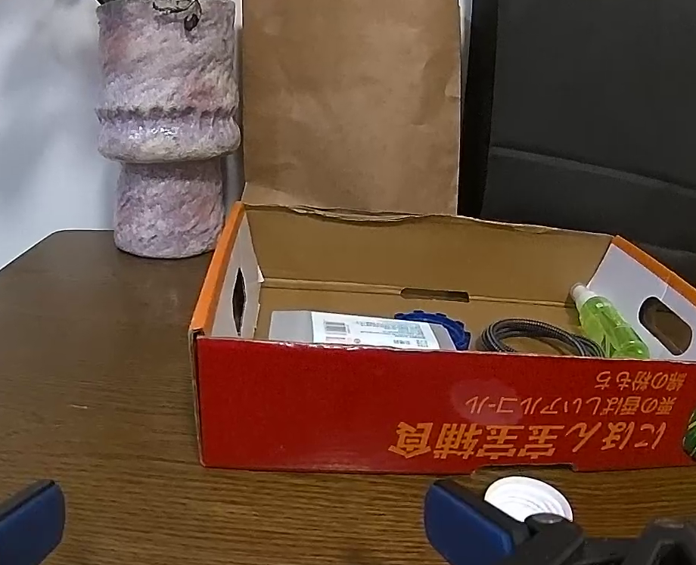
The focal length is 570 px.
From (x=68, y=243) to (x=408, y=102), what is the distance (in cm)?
36.5

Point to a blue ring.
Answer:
(457, 329)

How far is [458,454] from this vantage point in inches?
9.98

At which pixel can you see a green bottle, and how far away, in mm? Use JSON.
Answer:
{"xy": [613, 329], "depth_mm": 381}

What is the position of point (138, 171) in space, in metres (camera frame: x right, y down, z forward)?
(-0.183, -0.103, 0.474)

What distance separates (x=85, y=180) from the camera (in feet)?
1.919

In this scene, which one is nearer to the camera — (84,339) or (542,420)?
(542,420)

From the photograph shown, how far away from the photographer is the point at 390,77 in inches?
19.34

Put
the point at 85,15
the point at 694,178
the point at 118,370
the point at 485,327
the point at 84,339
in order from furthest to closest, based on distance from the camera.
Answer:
the point at 85,15 → the point at 694,178 → the point at 485,327 → the point at 84,339 → the point at 118,370

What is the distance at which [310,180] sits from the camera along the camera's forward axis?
0.524 m

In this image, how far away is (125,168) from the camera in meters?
0.482

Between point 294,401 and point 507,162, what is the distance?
12.90 inches

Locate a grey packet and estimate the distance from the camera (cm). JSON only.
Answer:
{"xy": [353, 329], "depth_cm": 24.7}

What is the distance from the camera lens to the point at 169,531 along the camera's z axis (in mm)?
206

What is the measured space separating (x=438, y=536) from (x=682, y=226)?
1.605 ft

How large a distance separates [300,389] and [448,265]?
25.9 cm

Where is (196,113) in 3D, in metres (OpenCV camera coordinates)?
(-0.124, -0.146, 0.454)

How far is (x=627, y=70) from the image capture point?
0.443 m

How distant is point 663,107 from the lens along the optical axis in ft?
1.476

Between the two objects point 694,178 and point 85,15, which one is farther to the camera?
point 85,15
